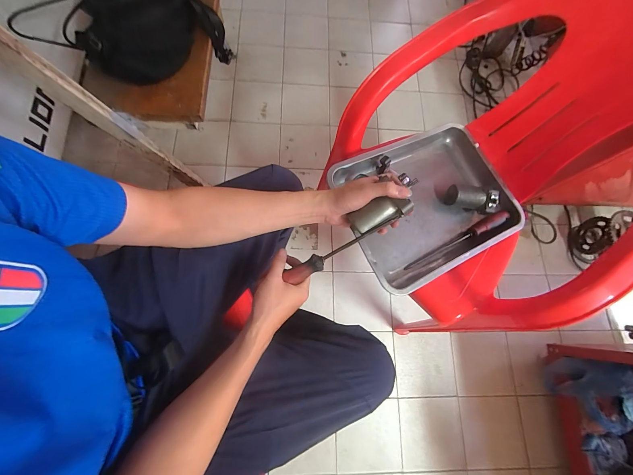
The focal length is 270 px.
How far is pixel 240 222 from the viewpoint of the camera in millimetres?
406

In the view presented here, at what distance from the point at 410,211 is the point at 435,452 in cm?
85.5

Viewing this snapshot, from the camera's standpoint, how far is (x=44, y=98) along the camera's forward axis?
2.170 ft

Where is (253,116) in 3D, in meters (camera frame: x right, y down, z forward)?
(-0.246, -0.473, 1.064)

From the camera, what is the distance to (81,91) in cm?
52.0

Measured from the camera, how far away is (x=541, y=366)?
34.36 inches

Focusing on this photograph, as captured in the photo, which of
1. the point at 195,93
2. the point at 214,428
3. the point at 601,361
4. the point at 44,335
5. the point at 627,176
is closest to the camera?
the point at 44,335

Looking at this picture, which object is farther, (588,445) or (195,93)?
(588,445)

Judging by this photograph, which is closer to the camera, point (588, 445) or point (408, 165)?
point (408, 165)

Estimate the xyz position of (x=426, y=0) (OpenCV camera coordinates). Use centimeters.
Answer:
(51.8, -112.0, 128.0)

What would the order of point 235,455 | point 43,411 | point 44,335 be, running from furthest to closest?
1. point 235,455
2. point 44,335
3. point 43,411

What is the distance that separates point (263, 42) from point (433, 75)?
2.415ft

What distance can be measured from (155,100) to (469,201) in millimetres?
737

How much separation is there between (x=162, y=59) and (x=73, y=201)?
0.462 metres

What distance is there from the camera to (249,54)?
1.128 m

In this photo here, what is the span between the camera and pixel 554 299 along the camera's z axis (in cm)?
43.7

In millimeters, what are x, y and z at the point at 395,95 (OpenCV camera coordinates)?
(332, -595, 1138)

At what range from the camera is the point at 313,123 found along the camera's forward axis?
1.068 m

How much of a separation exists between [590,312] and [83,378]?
2.171 feet

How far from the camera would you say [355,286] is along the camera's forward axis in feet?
3.073

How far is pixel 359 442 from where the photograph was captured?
0.817m

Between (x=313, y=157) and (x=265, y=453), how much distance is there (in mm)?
903
